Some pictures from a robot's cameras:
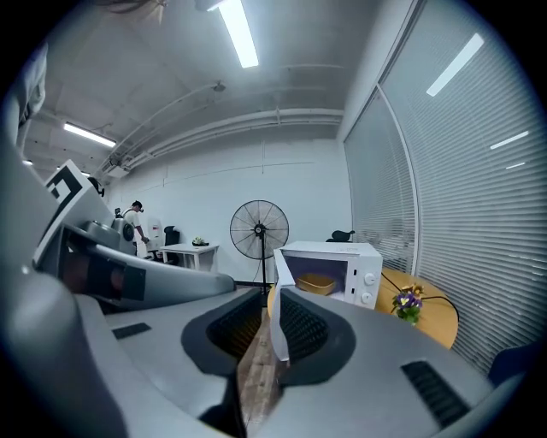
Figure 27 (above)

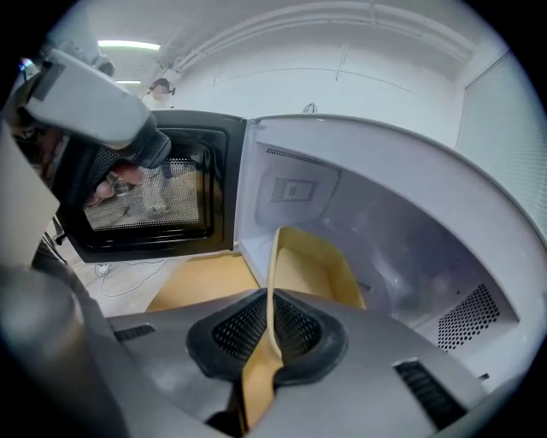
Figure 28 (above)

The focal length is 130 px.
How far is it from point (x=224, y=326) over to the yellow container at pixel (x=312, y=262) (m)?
around 0.16 metres
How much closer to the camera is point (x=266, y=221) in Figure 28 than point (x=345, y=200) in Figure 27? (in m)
1.54 metres
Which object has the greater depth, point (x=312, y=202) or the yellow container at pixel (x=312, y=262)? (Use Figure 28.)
point (x=312, y=202)
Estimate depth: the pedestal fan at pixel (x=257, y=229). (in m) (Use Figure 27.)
around 1.67 metres
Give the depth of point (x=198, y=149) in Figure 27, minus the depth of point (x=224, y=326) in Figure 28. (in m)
2.22 metres
